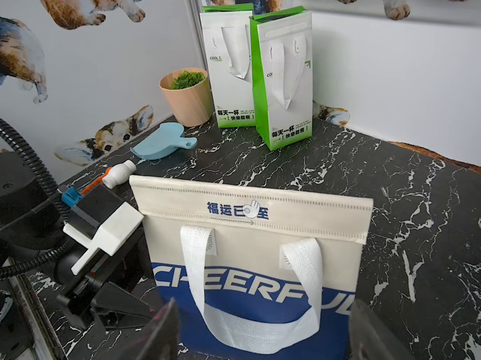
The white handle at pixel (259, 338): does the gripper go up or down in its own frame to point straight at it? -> down
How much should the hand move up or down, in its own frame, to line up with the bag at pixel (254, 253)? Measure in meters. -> down 0.060 m
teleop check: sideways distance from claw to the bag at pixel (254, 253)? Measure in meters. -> left 0.010 m
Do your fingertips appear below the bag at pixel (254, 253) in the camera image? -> yes
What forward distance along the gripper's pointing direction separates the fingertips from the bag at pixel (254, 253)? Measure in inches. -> ~3.7 in
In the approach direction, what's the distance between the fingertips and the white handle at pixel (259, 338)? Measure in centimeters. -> ~8.7 cm
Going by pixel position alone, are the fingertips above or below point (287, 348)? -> above
